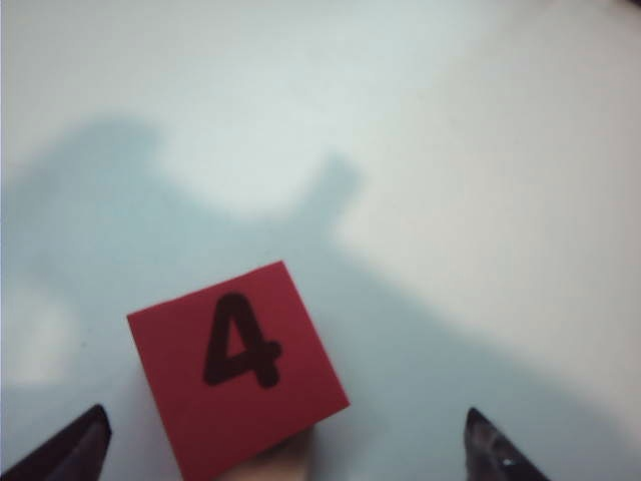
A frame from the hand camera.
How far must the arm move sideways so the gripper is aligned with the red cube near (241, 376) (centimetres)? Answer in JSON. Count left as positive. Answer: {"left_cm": 1.6}
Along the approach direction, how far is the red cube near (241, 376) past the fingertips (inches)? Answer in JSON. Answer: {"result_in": 1.2}
